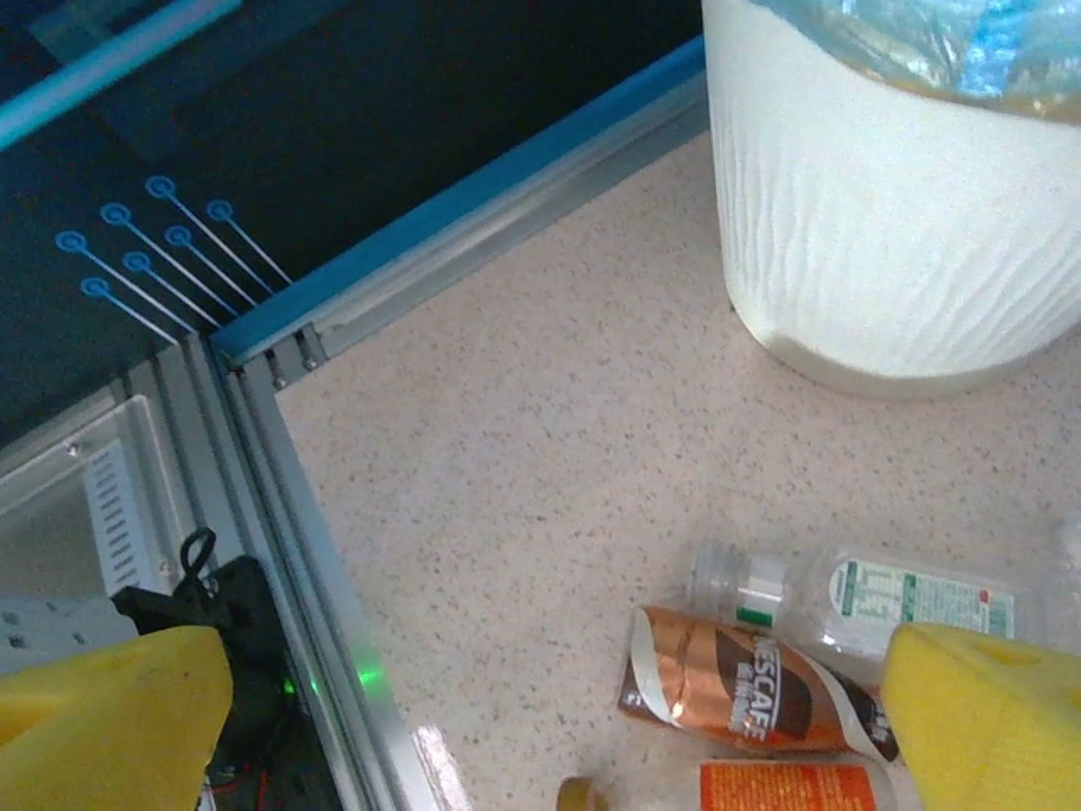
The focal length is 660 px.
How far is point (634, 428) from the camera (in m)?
0.44
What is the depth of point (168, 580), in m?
0.48
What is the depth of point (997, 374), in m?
0.38
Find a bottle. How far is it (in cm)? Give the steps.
Location: (838, 607)
Opposite edges: (852, 675), (876, 551)
Span in pixels = √((876 - 852)² + (675 - 551)²) = 126 px
Actual span ≈ 6.4 cm
Depth = focal length × actual span / span in pixels = 660 × 6.4 / 126 = 33.5 cm
